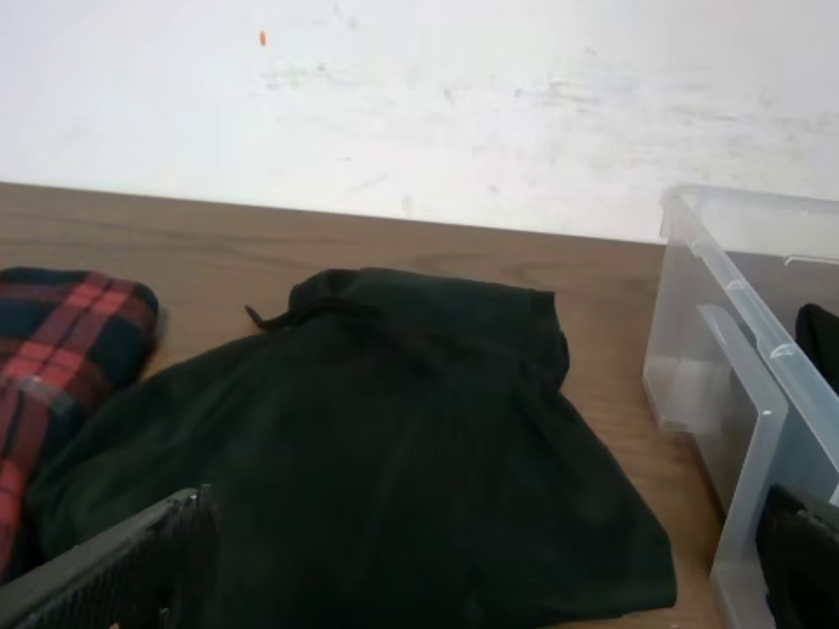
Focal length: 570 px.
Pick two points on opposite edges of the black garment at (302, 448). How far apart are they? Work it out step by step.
True size ≈ 26.4 cm
Edges: (69, 448), (603, 448)
Size in pixels = 603 - 69 = 534 px
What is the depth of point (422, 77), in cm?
55.3
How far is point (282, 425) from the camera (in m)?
0.279
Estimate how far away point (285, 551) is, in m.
0.230
